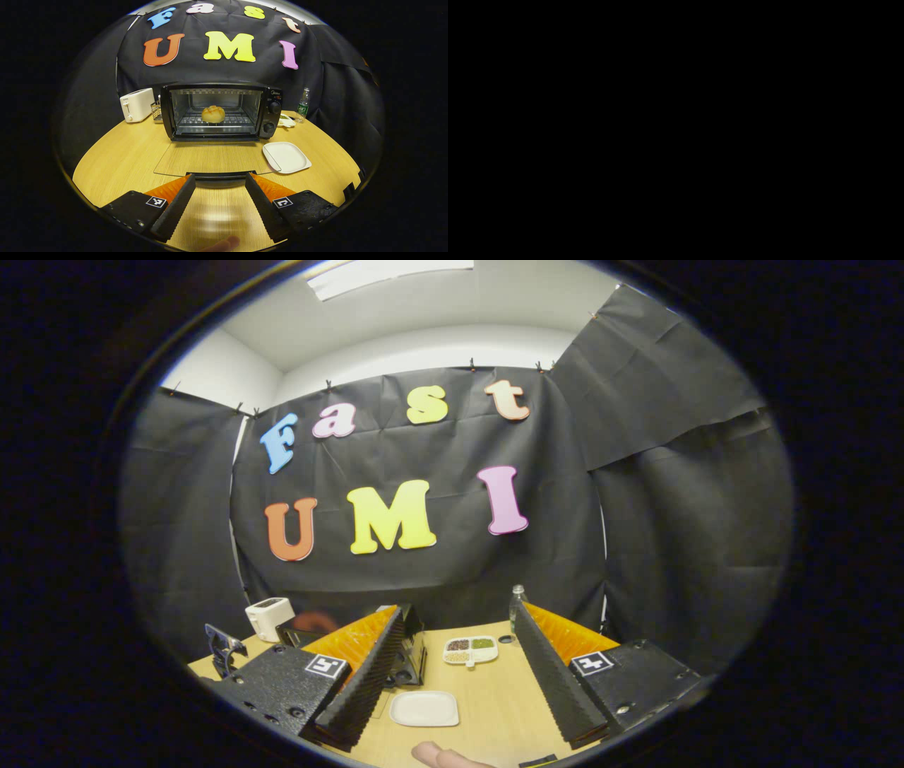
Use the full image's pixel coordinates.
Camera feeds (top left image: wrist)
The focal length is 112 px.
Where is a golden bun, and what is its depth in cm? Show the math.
Location: (213, 114)
Endpoints: (202, 114), (225, 114)
Size in the image = 225 - 202 = 23 px
Actual size ≈ 6.8 cm
Distance = focal length * actual size / size in the image = 112 * 6.8 / 23 = 33.1 cm
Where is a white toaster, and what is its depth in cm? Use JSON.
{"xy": [136, 104], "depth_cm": 37.7}
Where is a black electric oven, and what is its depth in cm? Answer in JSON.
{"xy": [271, 105], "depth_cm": 26.4}
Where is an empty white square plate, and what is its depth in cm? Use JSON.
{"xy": [286, 157], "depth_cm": 26.7}
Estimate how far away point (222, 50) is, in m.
0.52
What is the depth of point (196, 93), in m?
0.25
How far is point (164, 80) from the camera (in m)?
0.56
